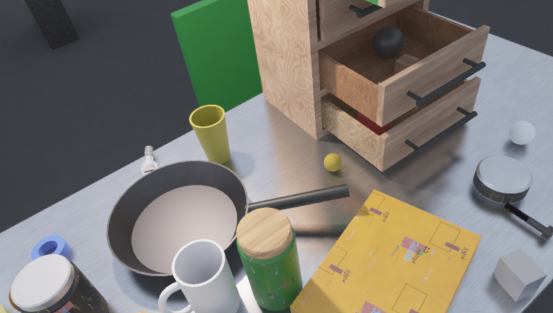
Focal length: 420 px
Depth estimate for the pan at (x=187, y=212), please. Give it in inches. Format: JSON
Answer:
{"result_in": 29}
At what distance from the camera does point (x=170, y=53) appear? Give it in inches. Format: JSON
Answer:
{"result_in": 97}
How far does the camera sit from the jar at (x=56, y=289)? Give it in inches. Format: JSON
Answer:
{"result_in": 21}
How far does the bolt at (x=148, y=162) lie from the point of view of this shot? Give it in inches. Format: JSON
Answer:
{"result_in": 32}
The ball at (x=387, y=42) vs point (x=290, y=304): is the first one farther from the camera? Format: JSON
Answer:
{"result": true}
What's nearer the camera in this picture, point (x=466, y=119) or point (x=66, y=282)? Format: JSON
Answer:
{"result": "point (x=66, y=282)"}
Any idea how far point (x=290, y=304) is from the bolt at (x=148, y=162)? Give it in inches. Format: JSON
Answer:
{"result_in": 16}
